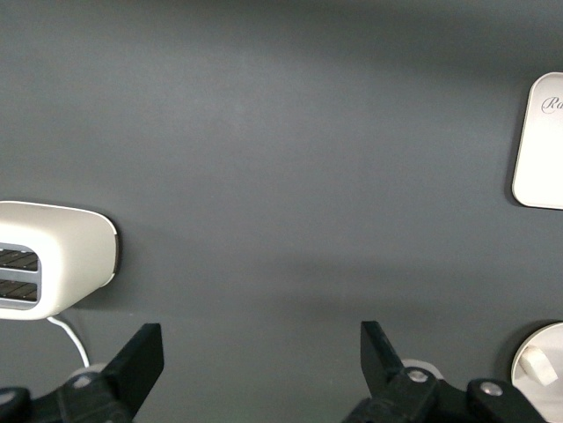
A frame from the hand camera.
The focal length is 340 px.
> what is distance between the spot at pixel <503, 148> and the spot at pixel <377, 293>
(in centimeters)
approx. 32.6 centimetres
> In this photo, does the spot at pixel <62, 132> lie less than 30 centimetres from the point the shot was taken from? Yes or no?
no
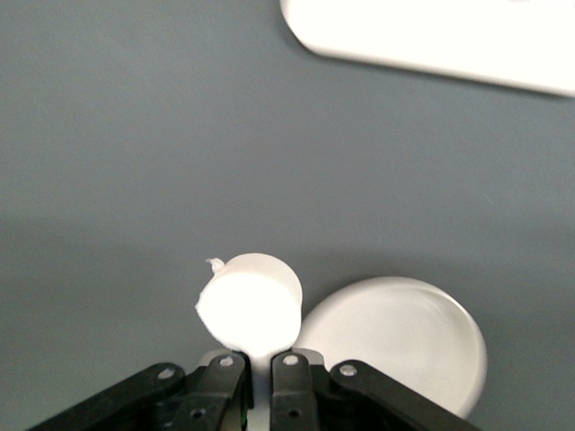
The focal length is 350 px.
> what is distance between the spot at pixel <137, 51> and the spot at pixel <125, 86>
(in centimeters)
approx. 3.1 centimetres
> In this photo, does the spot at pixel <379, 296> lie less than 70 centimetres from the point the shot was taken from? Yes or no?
yes
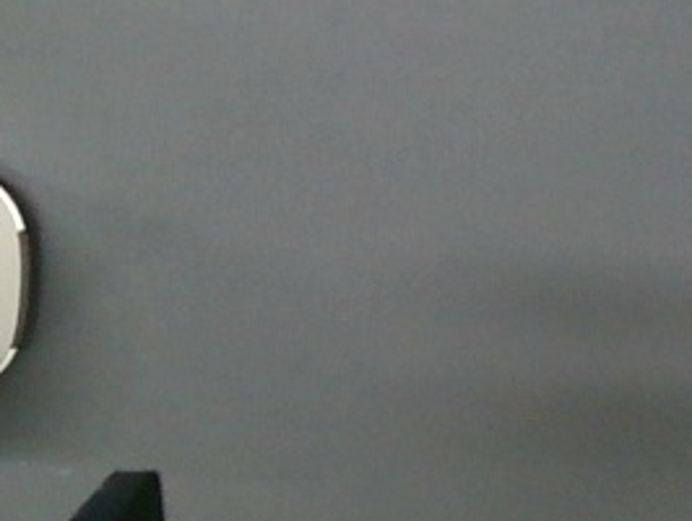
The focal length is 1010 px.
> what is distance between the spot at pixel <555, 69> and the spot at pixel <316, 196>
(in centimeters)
approx. 15.4 centimetres
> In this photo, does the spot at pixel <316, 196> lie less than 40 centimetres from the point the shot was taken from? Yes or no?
no
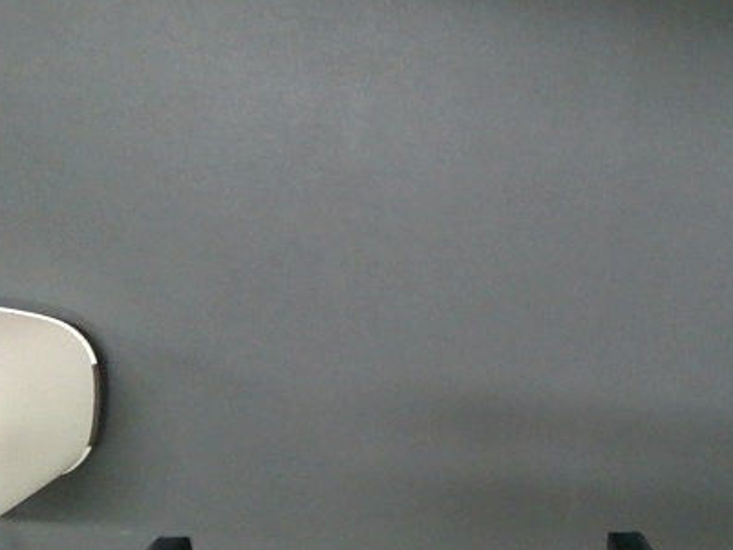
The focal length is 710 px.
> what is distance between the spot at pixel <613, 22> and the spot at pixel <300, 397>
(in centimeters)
approx. 38.6 centimetres
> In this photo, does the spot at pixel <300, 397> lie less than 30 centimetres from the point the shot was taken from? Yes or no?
no
